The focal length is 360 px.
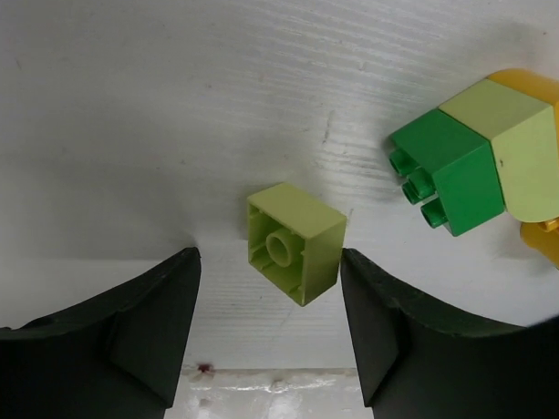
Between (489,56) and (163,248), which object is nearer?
(489,56)

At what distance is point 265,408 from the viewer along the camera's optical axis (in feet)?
0.738

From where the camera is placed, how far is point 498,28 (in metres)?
0.118

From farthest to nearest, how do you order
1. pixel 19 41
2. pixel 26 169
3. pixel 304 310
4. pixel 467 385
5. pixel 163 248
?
pixel 304 310 → pixel 163 248 → pixel 26 169 → pixel 19 41 → pixel 467 385

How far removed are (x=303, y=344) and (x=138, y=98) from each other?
15.0cm

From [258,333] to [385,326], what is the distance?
0.113m

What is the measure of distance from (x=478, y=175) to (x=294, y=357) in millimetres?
143

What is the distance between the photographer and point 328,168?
137 mm

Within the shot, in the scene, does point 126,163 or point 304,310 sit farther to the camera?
point 304,310

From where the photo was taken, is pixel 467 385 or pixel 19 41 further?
pixel 19 41

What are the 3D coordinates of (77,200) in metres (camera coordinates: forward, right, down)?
(0.130, -0.074, -0.003)

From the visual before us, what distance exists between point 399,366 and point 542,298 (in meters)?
0.185

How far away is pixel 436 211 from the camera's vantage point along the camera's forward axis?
12.2 cm

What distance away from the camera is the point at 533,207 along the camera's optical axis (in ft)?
0.398

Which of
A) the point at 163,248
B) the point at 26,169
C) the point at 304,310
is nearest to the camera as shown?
the point at 26,169

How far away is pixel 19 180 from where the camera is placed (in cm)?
12.3

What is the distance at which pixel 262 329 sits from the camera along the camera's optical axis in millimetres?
184

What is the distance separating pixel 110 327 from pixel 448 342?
66 mm

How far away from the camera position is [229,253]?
0.504 feet

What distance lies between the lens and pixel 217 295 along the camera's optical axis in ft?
0.546

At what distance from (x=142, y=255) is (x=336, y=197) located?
3.30 inches

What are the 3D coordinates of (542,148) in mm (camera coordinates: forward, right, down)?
(108, 80, -19)

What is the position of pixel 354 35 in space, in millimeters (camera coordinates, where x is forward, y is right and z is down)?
(113, 24, -55)
